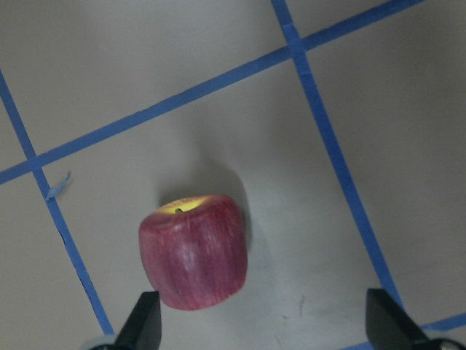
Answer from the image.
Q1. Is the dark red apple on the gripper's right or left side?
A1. left

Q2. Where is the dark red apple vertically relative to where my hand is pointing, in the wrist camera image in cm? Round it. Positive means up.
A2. 1

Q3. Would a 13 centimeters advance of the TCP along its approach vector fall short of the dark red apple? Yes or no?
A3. no

